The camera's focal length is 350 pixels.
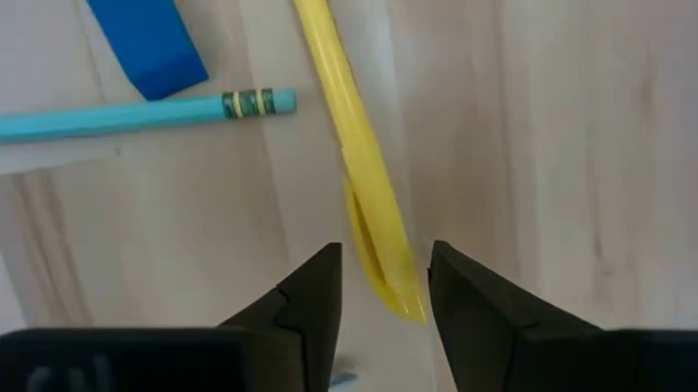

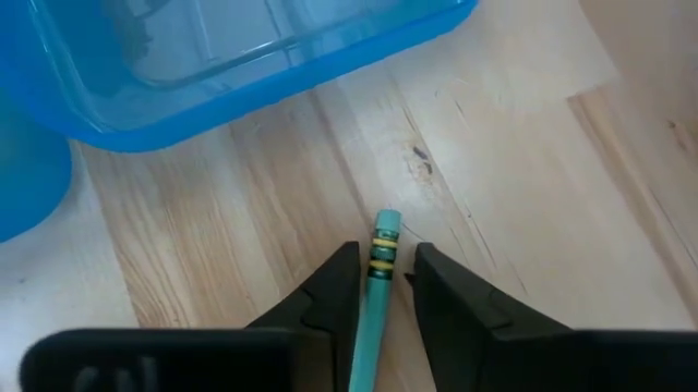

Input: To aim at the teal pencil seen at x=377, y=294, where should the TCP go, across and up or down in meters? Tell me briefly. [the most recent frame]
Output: It needs 0.004 m left and 0.002 m down.
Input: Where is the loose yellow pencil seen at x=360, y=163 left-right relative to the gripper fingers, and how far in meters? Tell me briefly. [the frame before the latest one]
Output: 0.008 m left.
